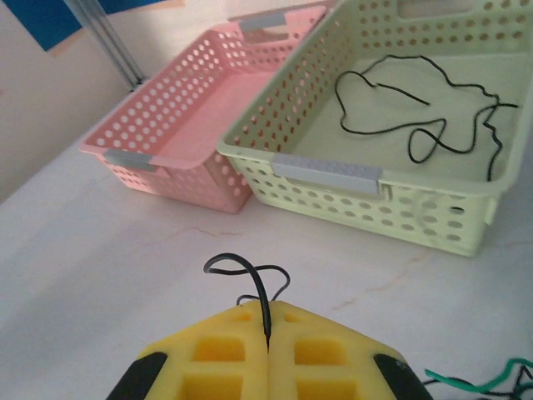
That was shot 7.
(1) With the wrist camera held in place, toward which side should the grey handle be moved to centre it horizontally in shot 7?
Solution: left
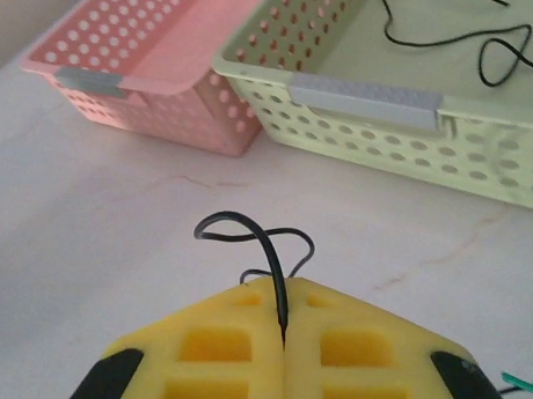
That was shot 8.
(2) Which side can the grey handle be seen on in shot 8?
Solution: right
